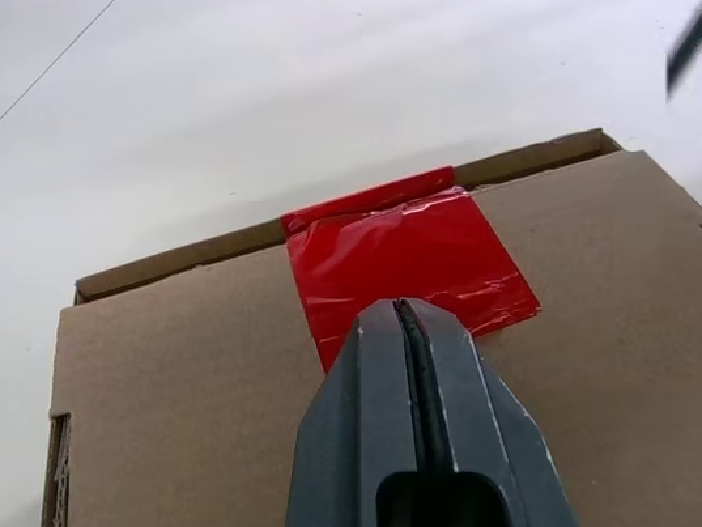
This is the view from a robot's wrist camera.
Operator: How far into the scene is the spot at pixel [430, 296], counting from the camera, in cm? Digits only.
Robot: 10.5
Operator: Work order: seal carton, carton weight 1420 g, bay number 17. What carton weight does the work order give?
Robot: 1420 g
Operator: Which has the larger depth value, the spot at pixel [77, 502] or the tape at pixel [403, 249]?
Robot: tape at pixel [403, 249]
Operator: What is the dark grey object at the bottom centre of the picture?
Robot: The robot's gripper
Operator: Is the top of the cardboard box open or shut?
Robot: The top of the box is shut.
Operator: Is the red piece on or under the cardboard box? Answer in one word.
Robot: On
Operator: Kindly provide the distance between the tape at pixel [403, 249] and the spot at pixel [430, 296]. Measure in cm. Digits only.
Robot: 1.5
